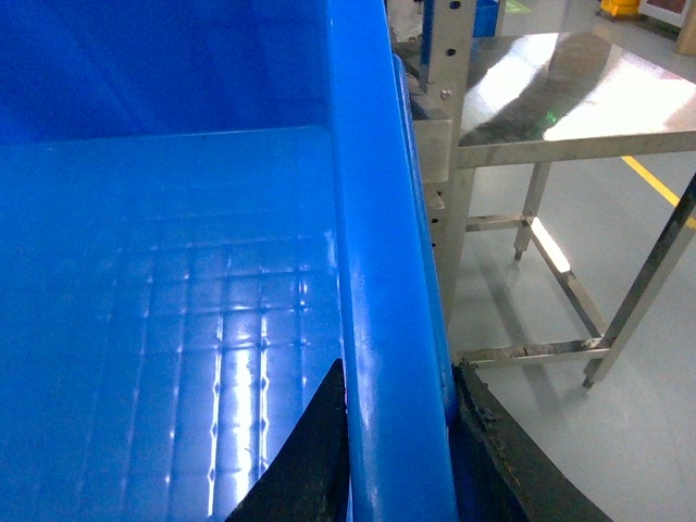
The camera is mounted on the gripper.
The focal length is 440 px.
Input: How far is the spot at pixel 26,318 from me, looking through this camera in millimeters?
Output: 242 millimeters
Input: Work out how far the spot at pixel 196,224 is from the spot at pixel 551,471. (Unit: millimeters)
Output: 242 millimeters
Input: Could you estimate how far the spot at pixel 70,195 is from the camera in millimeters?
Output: 274 millimeters
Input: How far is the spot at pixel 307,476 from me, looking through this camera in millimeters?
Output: 64 millimeters
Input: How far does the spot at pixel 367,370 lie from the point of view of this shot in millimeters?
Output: 75 millimeters
